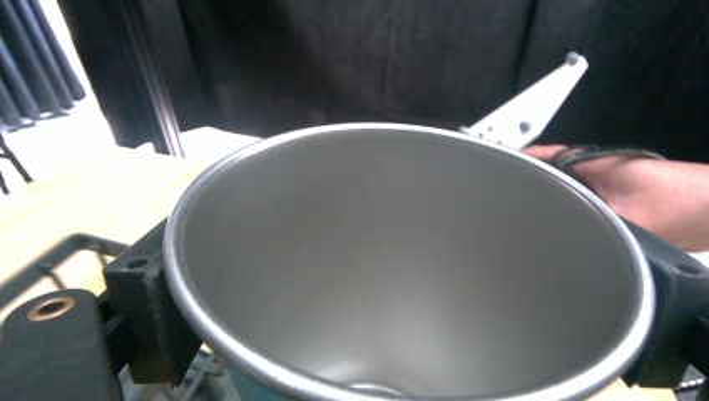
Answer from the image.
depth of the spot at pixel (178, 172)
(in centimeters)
Roughly 42.5 cm.

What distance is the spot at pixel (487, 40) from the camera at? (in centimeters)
Roughly 99.4 cm.

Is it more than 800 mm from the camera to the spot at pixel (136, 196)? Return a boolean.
False

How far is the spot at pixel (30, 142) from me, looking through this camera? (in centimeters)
Roughly 180.1 cm.

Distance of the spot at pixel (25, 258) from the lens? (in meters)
Roughly 0.310 m.

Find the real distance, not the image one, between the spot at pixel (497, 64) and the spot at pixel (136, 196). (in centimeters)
Roughly 96.8 cm.

